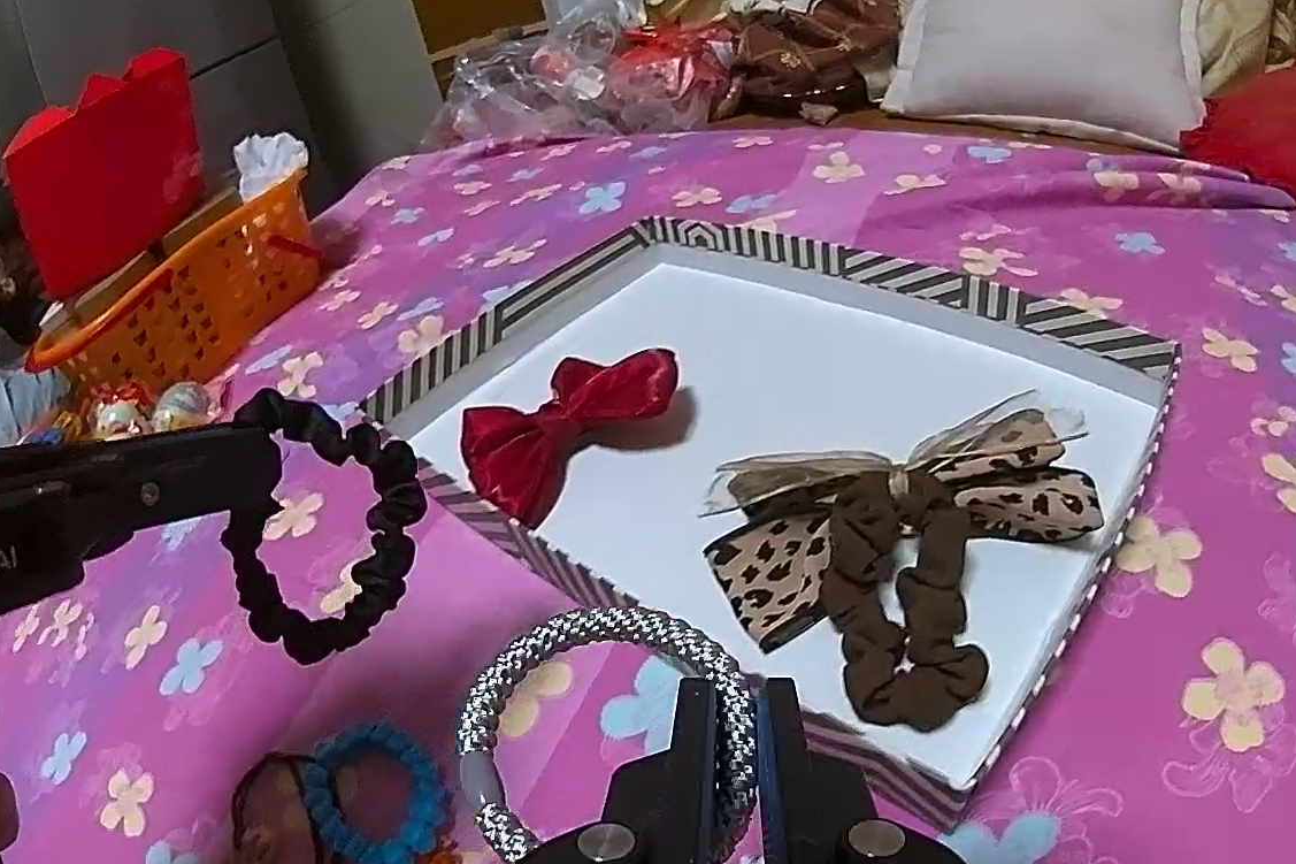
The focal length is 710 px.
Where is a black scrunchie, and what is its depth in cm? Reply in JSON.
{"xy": [377, 574], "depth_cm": 17.2}
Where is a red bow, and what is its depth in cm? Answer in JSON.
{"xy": [512, 449], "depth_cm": 30.2}
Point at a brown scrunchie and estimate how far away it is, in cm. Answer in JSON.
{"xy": [945, 678], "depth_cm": 19.6}
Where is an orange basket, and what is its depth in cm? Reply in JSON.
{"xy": [173, 319], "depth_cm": 45.3}
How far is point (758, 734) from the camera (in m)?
0.111
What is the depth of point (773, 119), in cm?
81.6
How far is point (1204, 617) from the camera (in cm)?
20.6
